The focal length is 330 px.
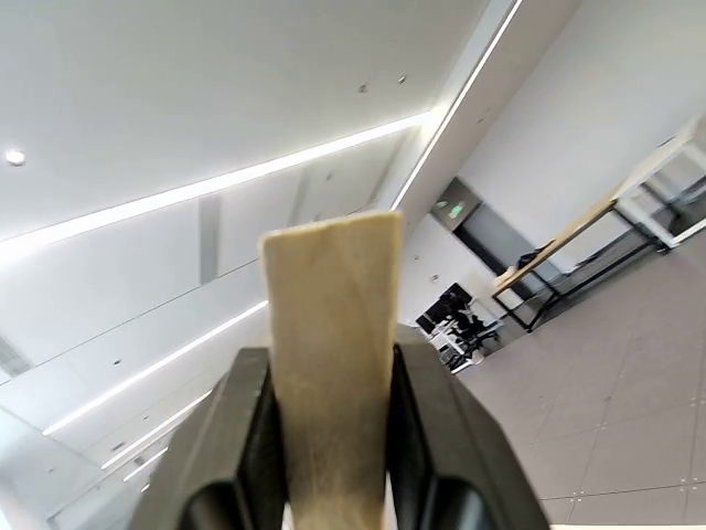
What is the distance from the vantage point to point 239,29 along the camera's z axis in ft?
5.132

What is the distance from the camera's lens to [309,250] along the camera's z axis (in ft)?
0.211

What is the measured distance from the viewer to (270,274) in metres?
0.066

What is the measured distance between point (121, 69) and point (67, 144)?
0.396 m

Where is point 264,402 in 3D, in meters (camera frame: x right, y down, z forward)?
(-0.016, 0.021, 0.066)

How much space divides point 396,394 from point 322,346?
0.019m

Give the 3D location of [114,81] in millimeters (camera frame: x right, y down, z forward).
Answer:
(-969, -888, 1384)

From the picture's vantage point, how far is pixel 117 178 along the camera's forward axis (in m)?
1.671

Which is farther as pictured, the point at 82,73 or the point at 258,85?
the point at 258,85

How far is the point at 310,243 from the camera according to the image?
64 mm

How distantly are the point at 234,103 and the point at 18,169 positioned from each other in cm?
101.3

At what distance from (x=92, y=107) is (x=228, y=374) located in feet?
6.124

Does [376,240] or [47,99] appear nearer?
[376,240]

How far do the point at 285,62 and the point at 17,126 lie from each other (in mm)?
1255

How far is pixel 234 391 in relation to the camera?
6.8cm

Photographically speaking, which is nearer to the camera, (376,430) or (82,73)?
(376,430)

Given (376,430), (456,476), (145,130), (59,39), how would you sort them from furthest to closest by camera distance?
(145,130)
(59,39)
(376,430)
(456,476)

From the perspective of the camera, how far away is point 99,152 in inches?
60.54

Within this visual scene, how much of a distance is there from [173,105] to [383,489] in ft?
6.514

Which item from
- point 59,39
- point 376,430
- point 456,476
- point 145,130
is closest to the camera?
point 456,476

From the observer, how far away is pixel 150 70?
144.5 cm

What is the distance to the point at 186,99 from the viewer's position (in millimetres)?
1631

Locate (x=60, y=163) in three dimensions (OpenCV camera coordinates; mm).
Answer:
(-1261, -574, 1461)
